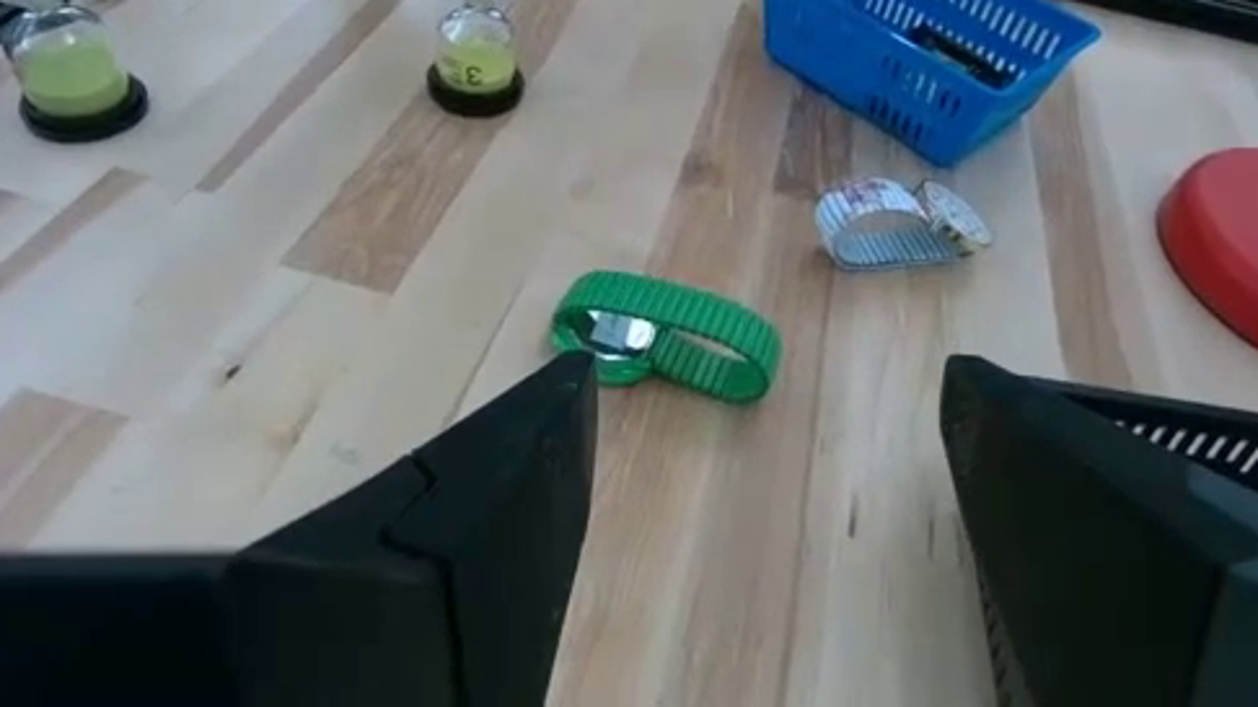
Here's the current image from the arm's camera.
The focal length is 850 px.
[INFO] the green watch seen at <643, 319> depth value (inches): 11.4
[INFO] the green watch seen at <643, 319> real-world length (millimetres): 82
